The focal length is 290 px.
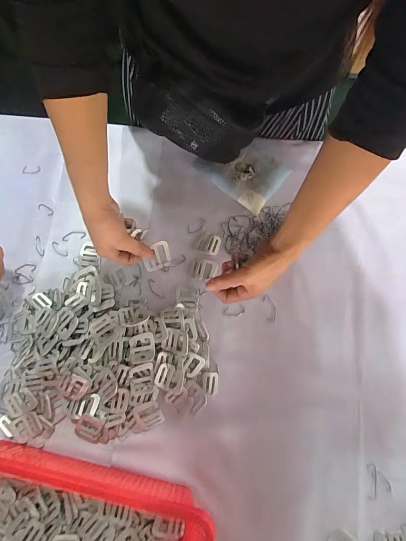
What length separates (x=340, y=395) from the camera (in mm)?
477

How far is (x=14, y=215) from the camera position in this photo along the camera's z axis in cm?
55.9

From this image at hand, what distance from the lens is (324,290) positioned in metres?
0.510

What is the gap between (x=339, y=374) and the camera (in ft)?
1.574

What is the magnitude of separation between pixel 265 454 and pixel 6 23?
1837 mm

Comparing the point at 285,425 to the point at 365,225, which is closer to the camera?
the point at 285,425

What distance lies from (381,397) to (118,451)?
1.421 ft

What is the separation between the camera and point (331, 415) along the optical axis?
47.3cm

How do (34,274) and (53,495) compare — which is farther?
(34,274)

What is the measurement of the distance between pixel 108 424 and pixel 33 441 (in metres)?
0.128

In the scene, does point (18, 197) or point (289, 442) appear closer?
point (289, 442)

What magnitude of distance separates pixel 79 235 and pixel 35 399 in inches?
11.40

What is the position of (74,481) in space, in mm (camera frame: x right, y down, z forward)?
(-190, 312, 429)

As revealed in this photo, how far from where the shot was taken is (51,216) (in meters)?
0.558

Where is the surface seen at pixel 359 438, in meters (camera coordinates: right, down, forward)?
(0.251, 0.271, 0.468)

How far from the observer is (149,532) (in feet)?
1.396

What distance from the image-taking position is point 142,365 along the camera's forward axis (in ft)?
1.539

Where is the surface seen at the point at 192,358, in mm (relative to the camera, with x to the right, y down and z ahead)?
(-18, 145, 479)

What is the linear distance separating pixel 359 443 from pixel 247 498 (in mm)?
198

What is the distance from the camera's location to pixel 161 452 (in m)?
0.468

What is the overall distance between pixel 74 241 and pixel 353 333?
20.74 inches
